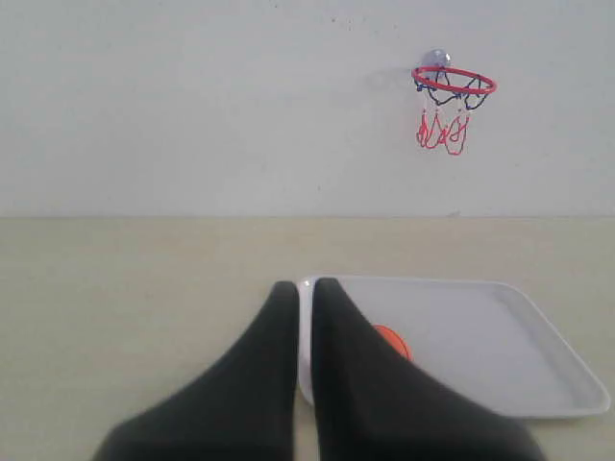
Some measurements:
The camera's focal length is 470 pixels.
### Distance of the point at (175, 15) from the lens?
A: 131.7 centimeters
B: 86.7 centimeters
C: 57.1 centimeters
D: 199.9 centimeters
C

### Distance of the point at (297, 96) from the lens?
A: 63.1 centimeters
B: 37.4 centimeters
A

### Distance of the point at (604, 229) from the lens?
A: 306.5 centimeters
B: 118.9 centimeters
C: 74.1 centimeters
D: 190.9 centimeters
C

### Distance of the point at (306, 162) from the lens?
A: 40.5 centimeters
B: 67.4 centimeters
B

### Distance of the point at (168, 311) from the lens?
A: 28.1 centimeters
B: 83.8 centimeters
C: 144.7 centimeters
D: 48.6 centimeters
D

